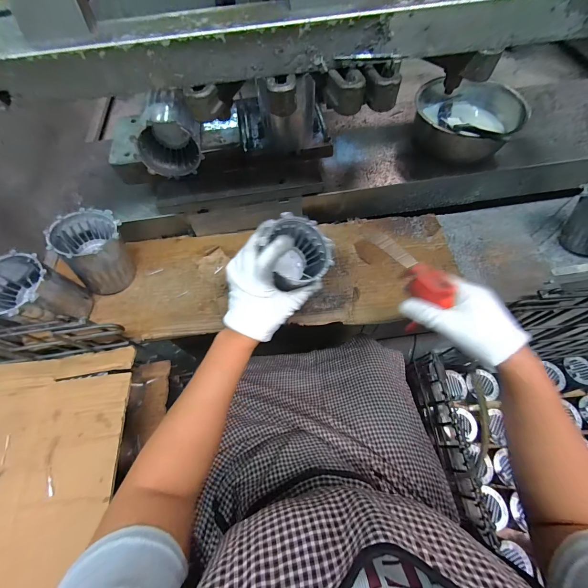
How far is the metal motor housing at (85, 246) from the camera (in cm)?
48.2
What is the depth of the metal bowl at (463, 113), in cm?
54.3
